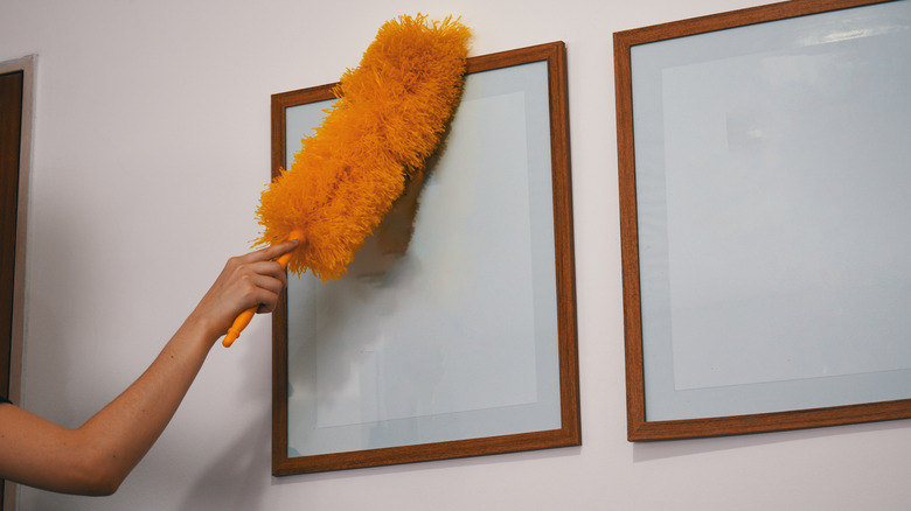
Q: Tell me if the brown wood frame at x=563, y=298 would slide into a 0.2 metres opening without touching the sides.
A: Nope.
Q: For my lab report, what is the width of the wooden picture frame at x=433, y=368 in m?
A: 0.53 metres.
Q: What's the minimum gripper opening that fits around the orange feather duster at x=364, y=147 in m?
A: 0.15 metres.
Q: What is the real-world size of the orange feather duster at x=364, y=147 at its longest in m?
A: 0.56 metres.
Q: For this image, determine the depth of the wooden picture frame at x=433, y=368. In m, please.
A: 2.02 metres.
